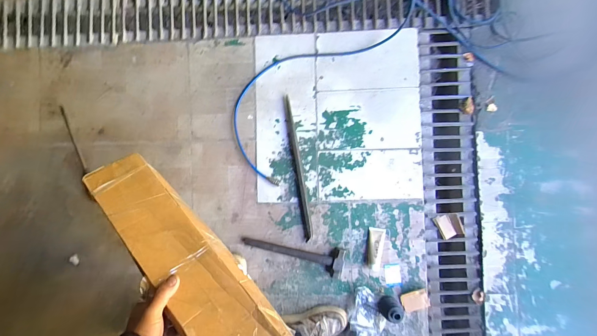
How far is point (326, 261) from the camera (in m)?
1.008
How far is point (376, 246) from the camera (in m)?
0.998
